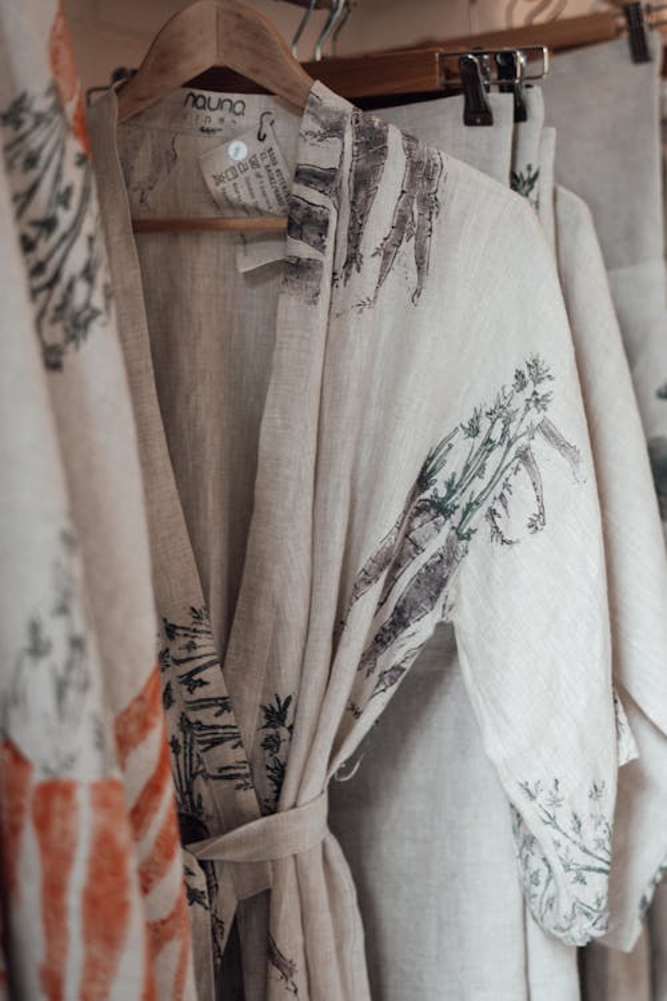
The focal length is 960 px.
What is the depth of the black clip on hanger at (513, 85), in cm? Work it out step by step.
Endpoints: (513, 49), (515, 123)
Actual span ≈ 5.3 cm
Span in the image = √((515 − 513)² + (123 − 49)²) = 74 px
Distance = focal length × actual span / span in the image = 960 × 5.3 / 74 = 68.8 cm
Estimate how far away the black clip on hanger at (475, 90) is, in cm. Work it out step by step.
Endpoints: (472, 52), (478, 127)
Actual span ≈ 5.2 cm
Span in the image = √((478 − 472)² + (127 − 52)²) = 75 px
Distance = focal length × actual span / span in the image = 960 × 5.2 / 75 = 66.6 cm
